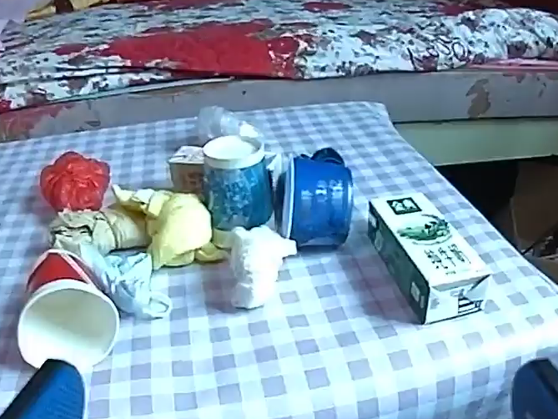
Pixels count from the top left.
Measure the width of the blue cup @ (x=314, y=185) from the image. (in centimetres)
5.9 cm
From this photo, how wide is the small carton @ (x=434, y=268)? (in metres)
0.062 m
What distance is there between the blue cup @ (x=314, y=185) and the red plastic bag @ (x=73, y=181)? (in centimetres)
25.4 cm
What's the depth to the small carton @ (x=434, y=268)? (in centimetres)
35.6 cm
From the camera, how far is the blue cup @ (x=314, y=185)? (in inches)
16.1 in
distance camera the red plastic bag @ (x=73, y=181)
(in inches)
19.2 in
